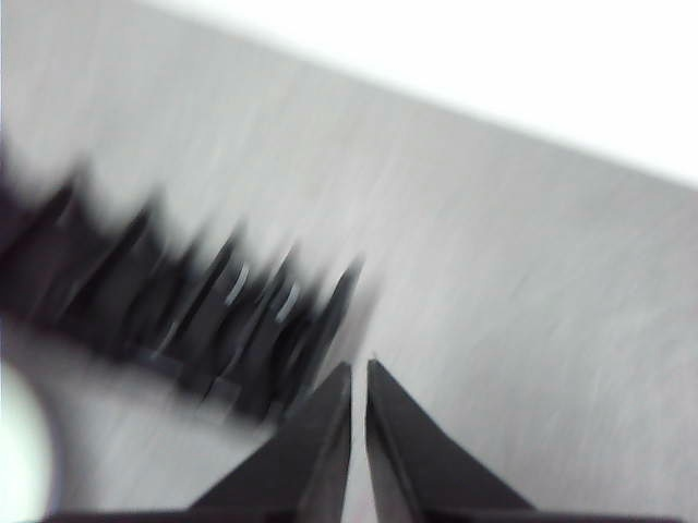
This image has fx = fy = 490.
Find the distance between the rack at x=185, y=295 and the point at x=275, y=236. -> approx. 11.7 centimeters
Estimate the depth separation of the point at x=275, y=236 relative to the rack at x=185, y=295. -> approx. 8.3 centimeters
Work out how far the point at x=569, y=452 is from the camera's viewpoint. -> approx. 40.5 centimeters
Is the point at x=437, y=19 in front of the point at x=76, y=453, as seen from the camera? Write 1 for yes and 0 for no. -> 0
